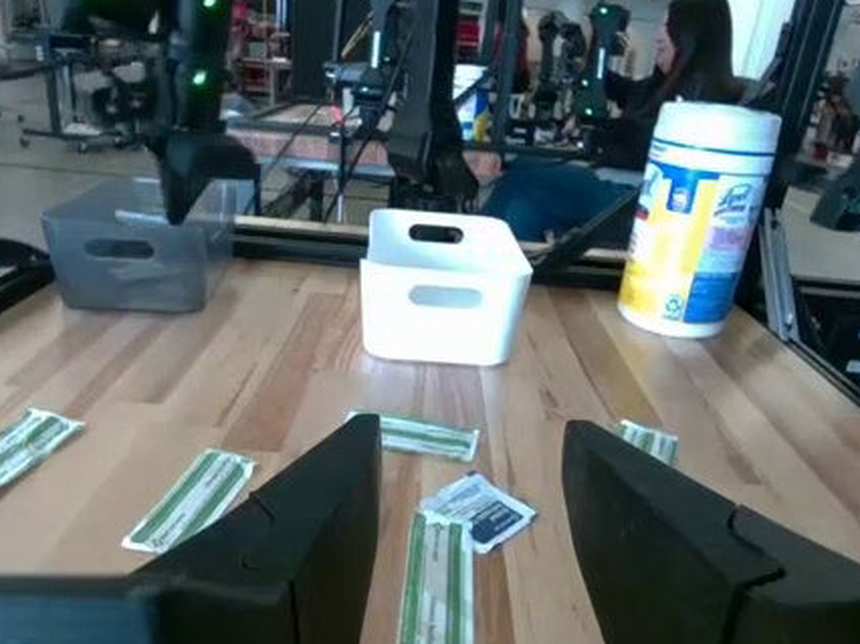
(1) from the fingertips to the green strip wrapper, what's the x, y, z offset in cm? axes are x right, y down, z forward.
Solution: -0.5, 9.9, 21.1
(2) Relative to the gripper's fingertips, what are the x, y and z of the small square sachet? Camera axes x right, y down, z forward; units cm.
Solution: 2.0, 7.9, 26.0
